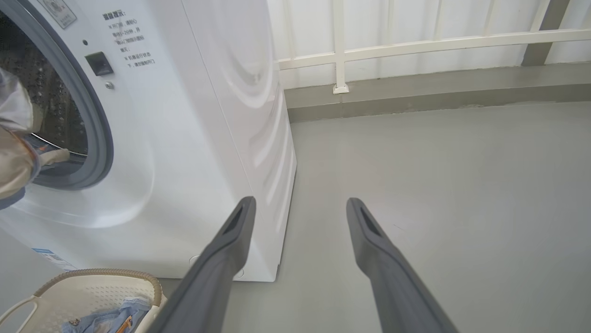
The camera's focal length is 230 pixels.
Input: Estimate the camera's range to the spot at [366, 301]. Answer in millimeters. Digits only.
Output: 425
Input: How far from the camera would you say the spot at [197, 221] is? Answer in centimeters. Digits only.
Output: 34.9
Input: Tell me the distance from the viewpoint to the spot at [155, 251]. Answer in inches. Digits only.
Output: 16.8
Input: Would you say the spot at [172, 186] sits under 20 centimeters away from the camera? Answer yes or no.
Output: no
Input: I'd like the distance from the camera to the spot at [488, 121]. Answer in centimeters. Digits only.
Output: 79.7
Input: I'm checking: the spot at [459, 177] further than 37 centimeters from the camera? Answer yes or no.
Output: yes
